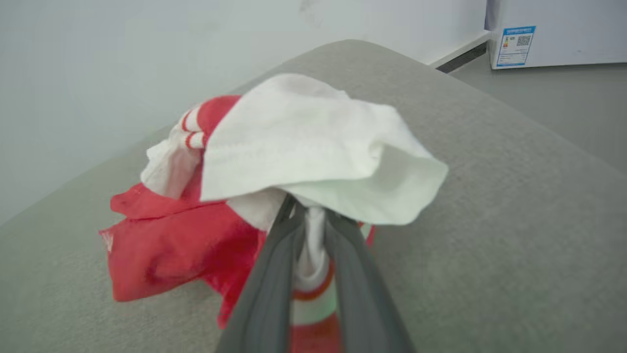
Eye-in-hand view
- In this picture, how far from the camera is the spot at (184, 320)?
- ~157 millimetres
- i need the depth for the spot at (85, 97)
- ~490 millimetres
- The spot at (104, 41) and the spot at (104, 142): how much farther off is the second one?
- ~112 millimetres
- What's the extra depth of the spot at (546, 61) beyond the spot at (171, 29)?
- ~149 millimetres
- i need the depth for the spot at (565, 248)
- ~120 millimetres
